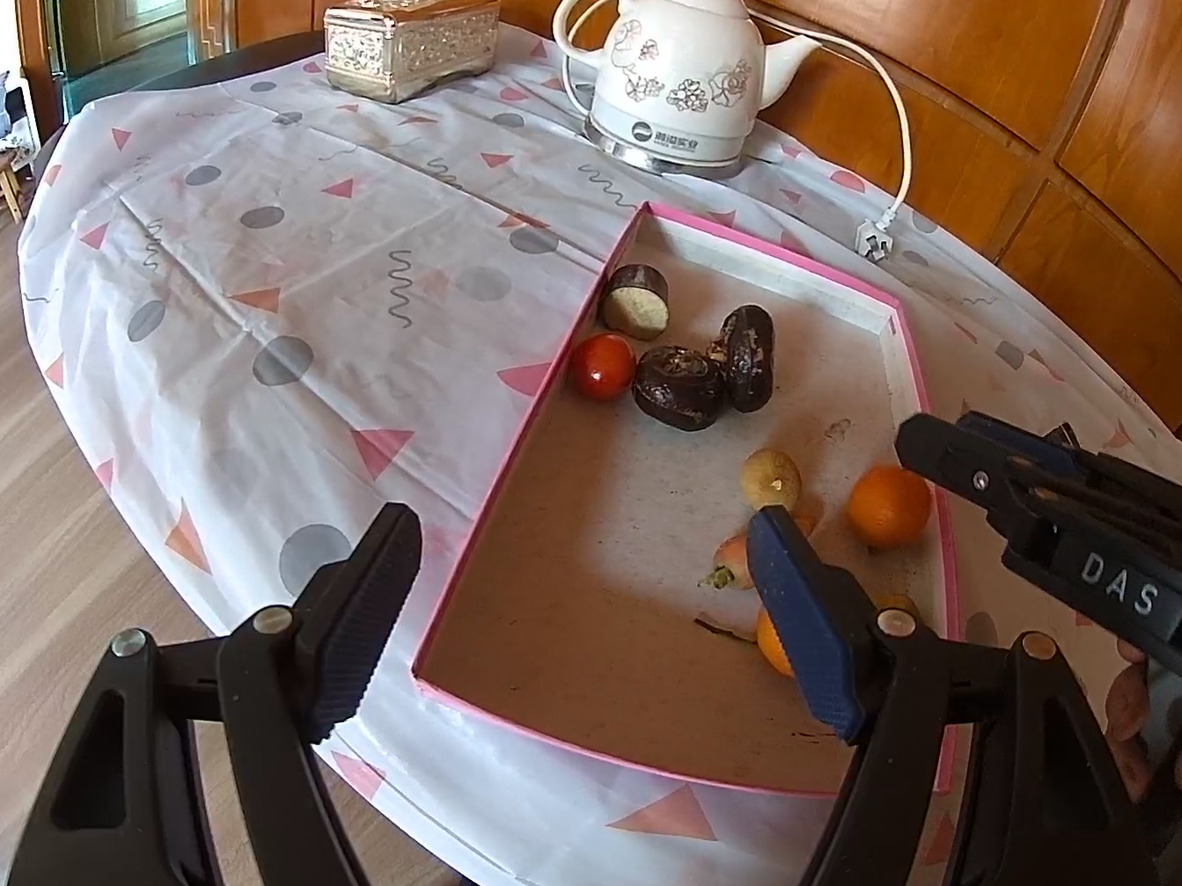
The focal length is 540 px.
Query: Would making a life-size cutout of the tomato at (x=604, y=362) as large as the silver tissue box at (x=399, y=40) really is require scaling it up?
Result: yes
Query: Does the tomato at (x=604, y=362) fail to be nearer the lens than the kettle?
Result: no
Query: Does `assert z(the tomato at (x=604, y=362)) <= z(the kettle)` pass, with z the distance along the camera's optical axis?
Result: yes
